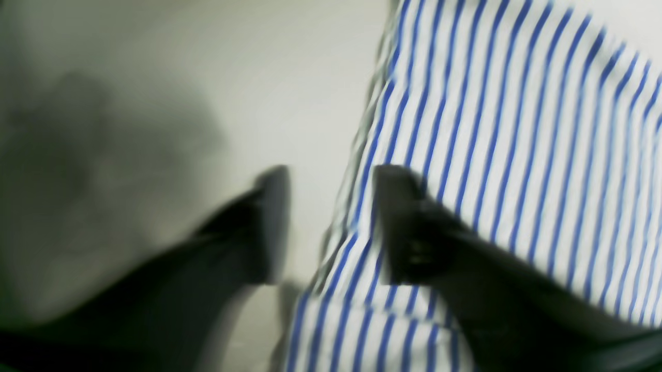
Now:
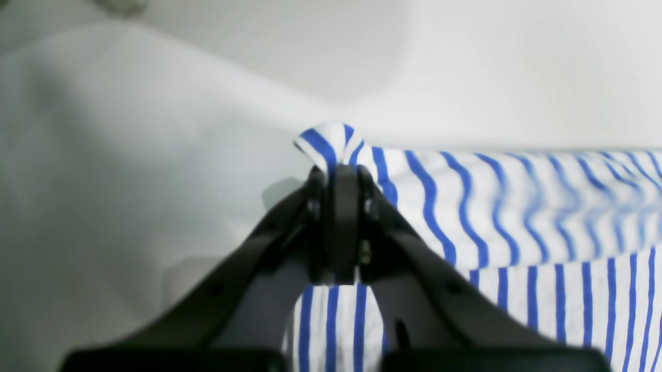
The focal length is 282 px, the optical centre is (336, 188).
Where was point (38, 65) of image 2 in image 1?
out of view
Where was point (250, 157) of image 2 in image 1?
[371, 42]
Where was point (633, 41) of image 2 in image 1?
[657, 32]
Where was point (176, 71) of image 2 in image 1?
out of view
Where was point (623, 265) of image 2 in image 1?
[615, 182]
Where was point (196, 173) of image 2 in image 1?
[333, 42]
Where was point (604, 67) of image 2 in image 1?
[632, 45]
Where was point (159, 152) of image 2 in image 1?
[310, 21]
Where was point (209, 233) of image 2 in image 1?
[335, 85]
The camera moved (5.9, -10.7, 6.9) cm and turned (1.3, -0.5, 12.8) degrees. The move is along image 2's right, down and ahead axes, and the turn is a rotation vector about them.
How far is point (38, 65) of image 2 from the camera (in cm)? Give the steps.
Match in image 1: out of view, so can't triangulate
Depth ≈ 17.1 cm
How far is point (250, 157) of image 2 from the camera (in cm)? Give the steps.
Match in image 1: (371, 42)
Lens distortion: small
Corrected for the turn = (371, 42) rotated by (-1.3, 0.5, -12.8) degrees = (341, 46)
Shift in y = 46 − 157 = -111 px
Pixels from centre = 46 − 188 = -142 px
Depth = (focal length × move down − pixels from centre × move ahead) / shift = (282 × (-10.7) − (-142) × 6.9) / (-111) = (-3017.4 − (-979.8)) / (-111) = -2037.6 / (-111) = 18.4 cm
